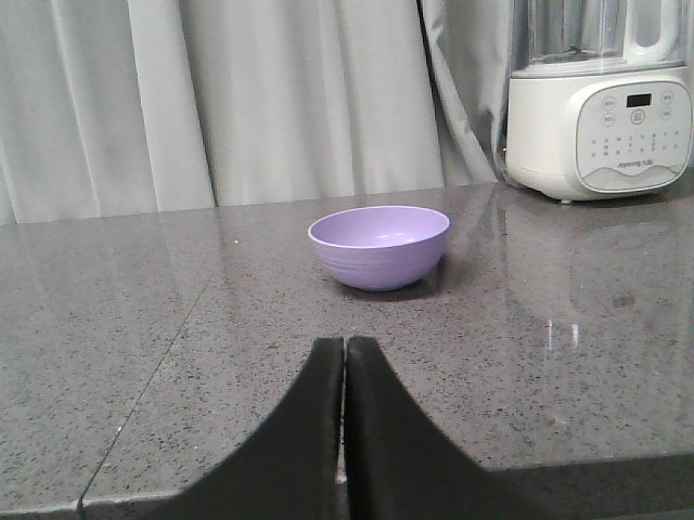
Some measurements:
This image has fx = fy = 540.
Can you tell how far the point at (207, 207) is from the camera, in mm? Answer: Depth: 904 mm.
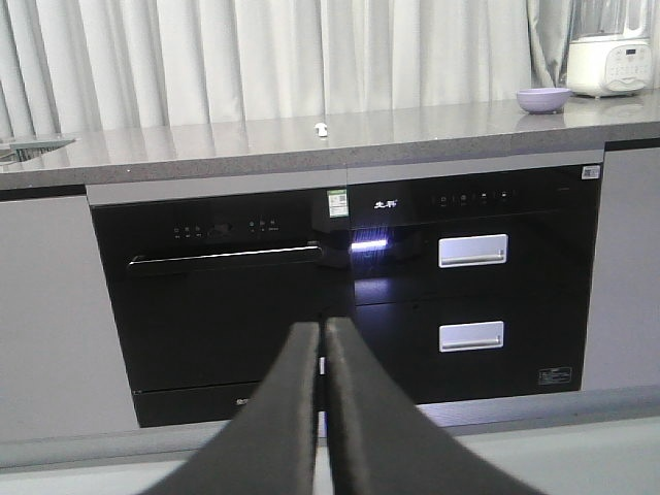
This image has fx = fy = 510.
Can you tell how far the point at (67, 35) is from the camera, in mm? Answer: Depth: 1677 mm.
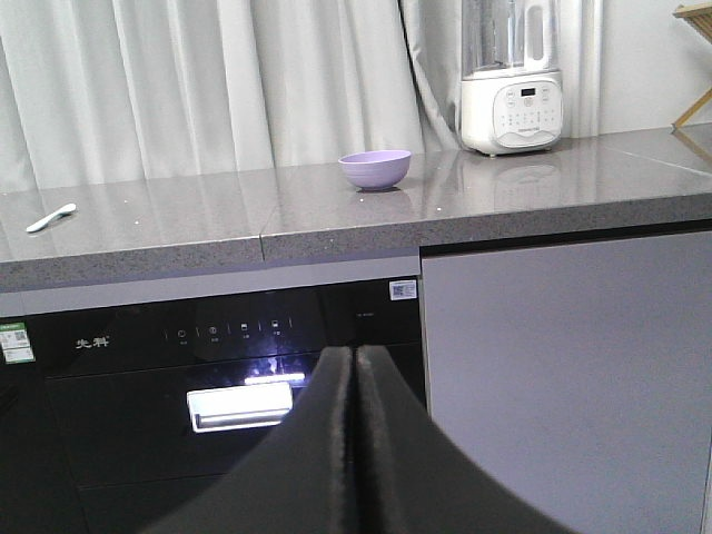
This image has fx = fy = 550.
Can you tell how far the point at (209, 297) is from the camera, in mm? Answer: Depth: 840 mm.
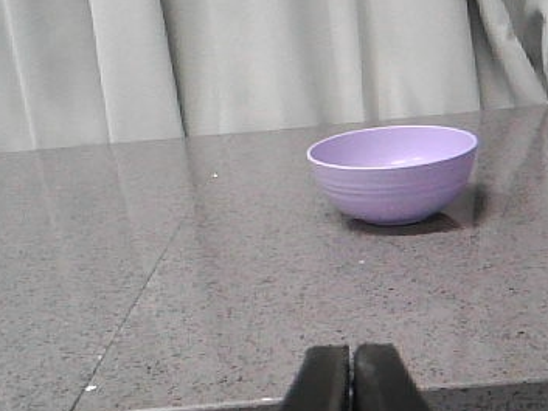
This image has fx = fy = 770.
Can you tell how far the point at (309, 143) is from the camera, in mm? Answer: Depth: 912 mm.
